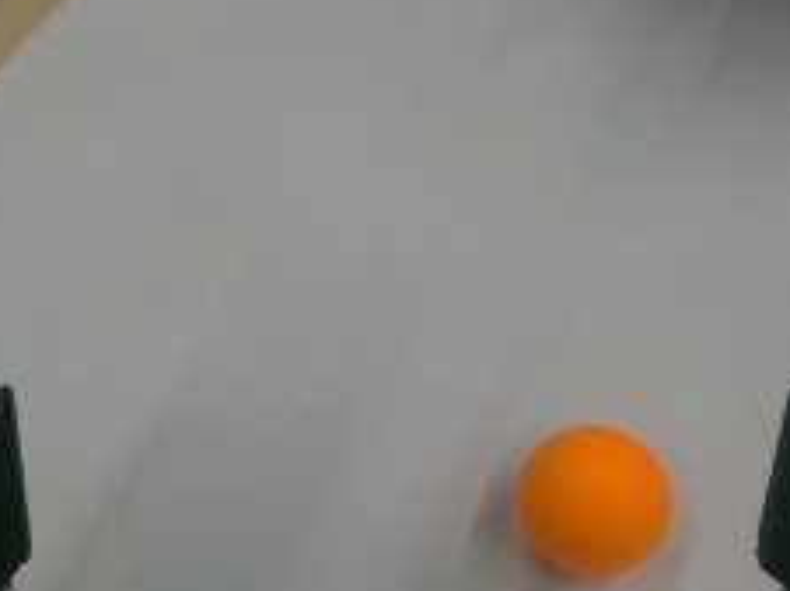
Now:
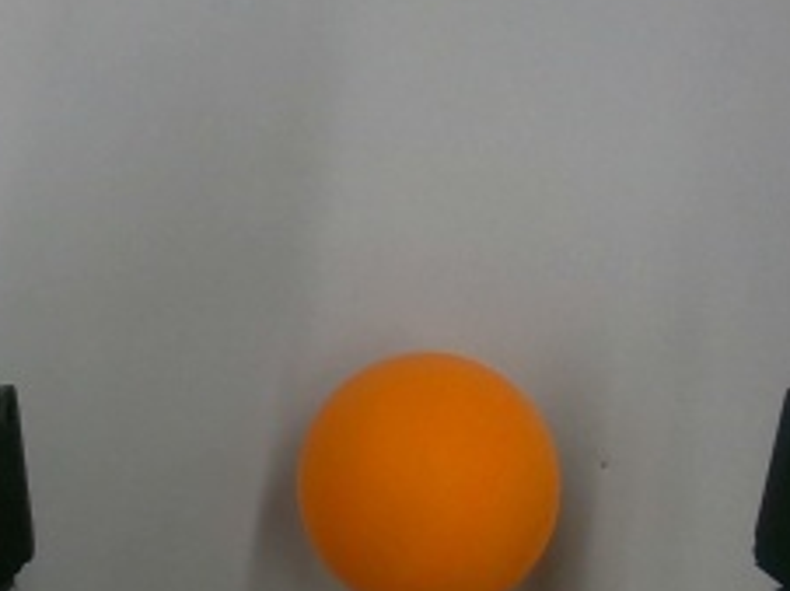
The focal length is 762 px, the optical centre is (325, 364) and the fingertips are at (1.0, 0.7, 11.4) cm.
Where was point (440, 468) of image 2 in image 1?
[603, 474]
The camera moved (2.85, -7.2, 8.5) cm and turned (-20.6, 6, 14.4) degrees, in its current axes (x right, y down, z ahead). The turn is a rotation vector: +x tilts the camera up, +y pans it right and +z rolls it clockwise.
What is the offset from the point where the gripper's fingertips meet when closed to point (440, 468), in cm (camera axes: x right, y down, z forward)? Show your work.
Same point in image 1: (603, 474)
Lens distortion: small
Without the rotation = (603, 474) rotated by (20.6, -6, -14.4) degrees = (506, 137)
Shift in y = 137 - 468 = -331 px
Pixels from centre = 137 - 364 = -227 px
Depth = (focal length × move down - pixels from centre × move ahead) / shift = (762 × (-7.2) - (-227) × 8.5) / (-331) = (-5486.4 - (-1929.5)) / (-331) = -3556.9 / (-331) = 10.7 cm
Right of the camera = (x - centre x) × depth / focal length = (440 - 325) × 10.7 / 762 = 1.6 cm
Down from the camera = (y - centre y) × depth / focal length = (468 - 364) × 10.7 / 762 = 1.5 cm
From the fingertips = (right, down, depth) - fingertips = (1.6, 1.5, 10.7) - (1.0, 0.7, 11.4) = (0.6, 0.8, -0.7) cm
Between the fingers? yes
